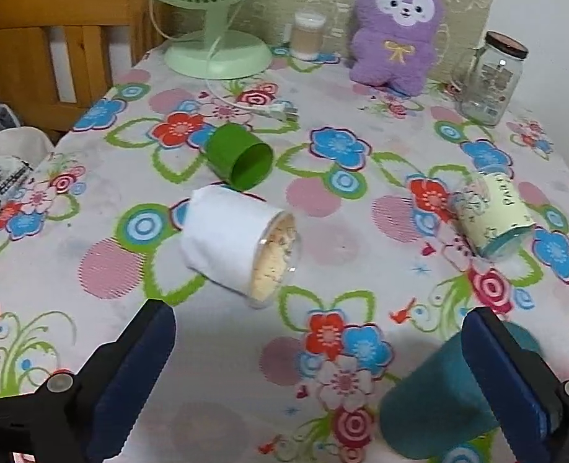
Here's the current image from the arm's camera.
- measured distance the spot at pixel (x=414, y=274) to the teal cup located at (x=436, y=406) (centimeters): 17.3
- 3D distance between the spot at pixel (x=237, y=151) and the spot at pixel (x=287, y=323) (centimeters): 15.7
- greater camera distance (the spot at pixel (x=287, y=323), the teal cup located at (x=436, y=406)): spot at pixel (x=287, y=323)
